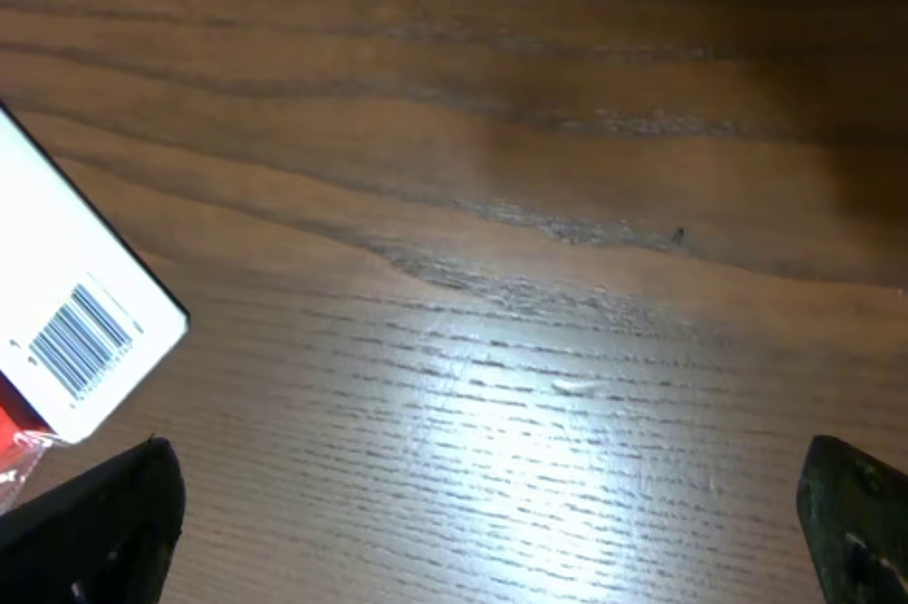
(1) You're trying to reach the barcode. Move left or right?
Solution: Left.
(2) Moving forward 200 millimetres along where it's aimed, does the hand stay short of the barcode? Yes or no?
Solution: No.
